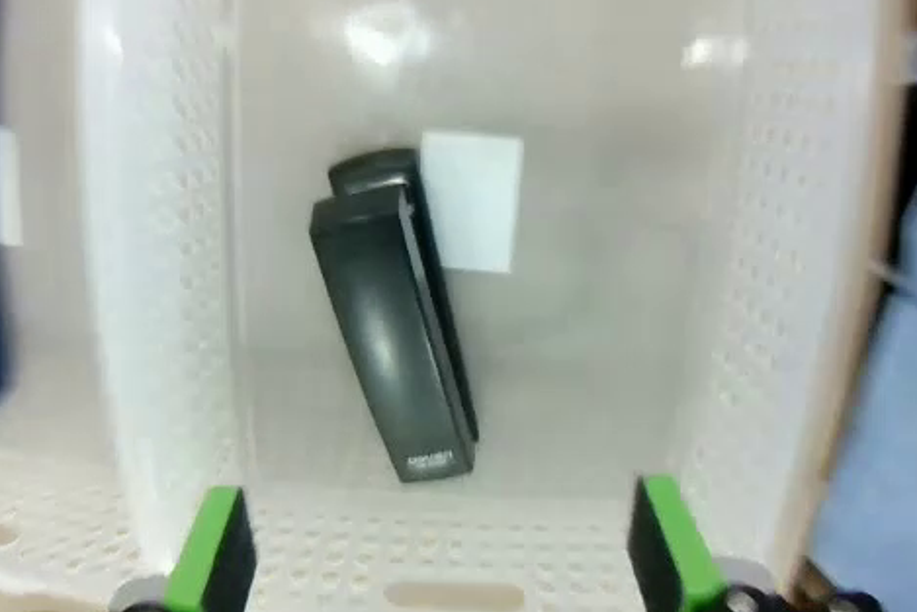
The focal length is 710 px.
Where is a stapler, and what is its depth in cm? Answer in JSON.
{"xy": [395, 341], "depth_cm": 22.0}
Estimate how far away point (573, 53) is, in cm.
23.6
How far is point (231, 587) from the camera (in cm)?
11.8
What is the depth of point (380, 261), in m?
0.204
